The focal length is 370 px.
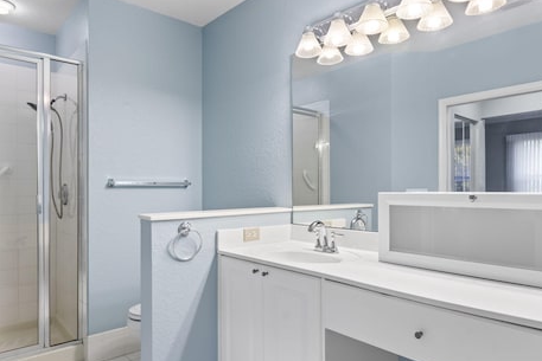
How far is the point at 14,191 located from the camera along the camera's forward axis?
2576mm

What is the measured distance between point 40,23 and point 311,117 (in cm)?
240

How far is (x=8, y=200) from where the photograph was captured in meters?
2.58

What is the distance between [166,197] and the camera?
110 inches

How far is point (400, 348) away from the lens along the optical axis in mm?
1108

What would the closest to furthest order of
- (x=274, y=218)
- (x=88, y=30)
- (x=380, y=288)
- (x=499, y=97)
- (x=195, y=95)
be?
1. (x=380, y=288)
2. (x=499, y=97)
3. (x=274, y=218)
4. (x=88, y=30)
5. (x=195, y=95)

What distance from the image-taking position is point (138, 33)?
2.69 meters

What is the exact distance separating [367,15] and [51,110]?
2094 mm

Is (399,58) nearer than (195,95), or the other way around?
(399,58)

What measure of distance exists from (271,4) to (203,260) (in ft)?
5.48

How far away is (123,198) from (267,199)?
3.36 feet

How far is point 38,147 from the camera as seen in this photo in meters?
2.48

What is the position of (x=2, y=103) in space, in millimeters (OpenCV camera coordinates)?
(-1877, -538, 2587)

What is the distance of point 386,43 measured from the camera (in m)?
1.75

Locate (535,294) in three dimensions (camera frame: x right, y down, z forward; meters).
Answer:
(0.78, 0.33, 1.09)

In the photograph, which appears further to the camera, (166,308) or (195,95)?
(195,95)

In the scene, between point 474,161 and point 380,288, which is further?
point 474,161

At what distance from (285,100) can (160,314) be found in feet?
4.60

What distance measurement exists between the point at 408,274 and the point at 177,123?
6.88 ft

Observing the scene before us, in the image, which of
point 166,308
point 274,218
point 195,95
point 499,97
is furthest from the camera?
point 195,95

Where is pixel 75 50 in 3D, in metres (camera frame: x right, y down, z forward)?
(-1.43, -0.95, 2.72)

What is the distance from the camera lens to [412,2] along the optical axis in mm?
1623

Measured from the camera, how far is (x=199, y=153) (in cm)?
299
